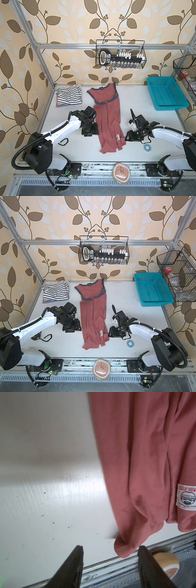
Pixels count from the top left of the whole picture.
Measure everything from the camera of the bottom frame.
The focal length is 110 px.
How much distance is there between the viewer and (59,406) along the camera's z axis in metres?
0.114

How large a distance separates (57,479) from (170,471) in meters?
0.170

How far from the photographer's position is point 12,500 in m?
0.145

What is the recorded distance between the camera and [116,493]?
0.164m

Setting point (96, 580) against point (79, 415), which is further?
point (96, 580)

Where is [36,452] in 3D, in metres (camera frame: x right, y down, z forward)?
(-0.065, -0.038, 0.127)

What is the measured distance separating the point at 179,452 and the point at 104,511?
5.82 inches

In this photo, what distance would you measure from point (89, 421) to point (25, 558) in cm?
21.4

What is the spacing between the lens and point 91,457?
14.2 centimetres

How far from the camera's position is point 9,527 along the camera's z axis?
0.525ft

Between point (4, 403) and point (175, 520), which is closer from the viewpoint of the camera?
point (4, 403)

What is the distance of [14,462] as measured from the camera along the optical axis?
12.7 centimetres

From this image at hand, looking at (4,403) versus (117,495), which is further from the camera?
(117,495)

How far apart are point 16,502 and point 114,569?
244mm

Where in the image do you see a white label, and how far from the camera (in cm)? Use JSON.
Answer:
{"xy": [190, 497], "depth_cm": 16.9}

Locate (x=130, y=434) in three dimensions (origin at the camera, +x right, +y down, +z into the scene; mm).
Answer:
(41, -65, 132)

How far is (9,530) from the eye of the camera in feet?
0.530

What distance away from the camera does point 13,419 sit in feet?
0.367
